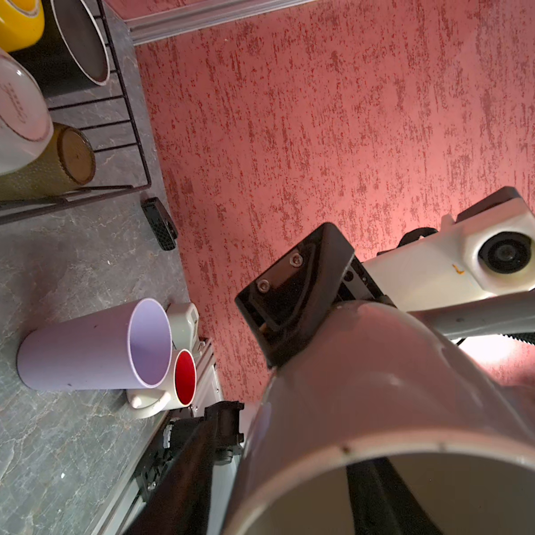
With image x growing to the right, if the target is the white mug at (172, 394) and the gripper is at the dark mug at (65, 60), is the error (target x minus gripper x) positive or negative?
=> Positive
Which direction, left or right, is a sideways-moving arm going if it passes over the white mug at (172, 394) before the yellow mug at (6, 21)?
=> Left
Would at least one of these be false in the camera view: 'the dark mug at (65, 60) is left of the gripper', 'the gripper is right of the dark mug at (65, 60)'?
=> No
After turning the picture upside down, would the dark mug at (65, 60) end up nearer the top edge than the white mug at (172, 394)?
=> No
